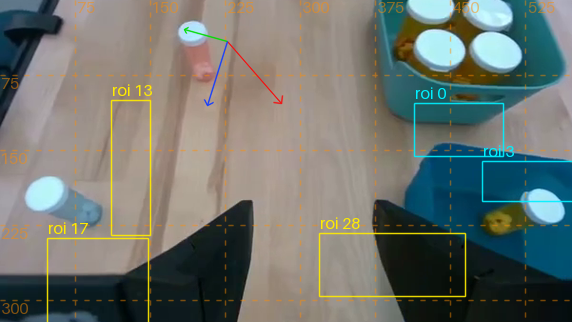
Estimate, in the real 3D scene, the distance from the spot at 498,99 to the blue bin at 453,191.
3.6 inches
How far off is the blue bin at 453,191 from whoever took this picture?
11.6 inches
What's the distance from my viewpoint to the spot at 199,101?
12.9 inches
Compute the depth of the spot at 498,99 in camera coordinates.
10.9 inches
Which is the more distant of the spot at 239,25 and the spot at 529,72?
the spot at 239,25
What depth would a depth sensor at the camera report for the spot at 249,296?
9.9 inches
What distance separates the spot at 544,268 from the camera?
10.0 inches
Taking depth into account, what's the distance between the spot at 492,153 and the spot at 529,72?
4.5 inches
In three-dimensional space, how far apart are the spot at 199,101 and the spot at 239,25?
4.7 inches
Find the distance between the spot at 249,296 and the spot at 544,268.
9.7 inches
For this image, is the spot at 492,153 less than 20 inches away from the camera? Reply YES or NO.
YES
